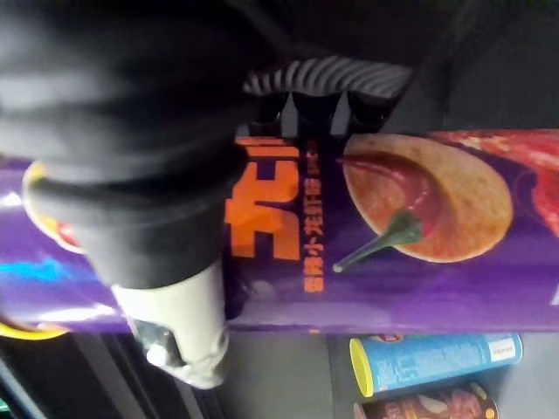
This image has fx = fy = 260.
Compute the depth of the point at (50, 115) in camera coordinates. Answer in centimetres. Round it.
4cm.
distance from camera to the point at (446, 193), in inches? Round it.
3in.
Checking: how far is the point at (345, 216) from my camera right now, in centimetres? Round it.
9cm.
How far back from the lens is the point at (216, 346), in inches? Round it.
3in.
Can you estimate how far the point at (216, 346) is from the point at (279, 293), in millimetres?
25mm.
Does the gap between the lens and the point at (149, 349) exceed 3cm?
Yes.
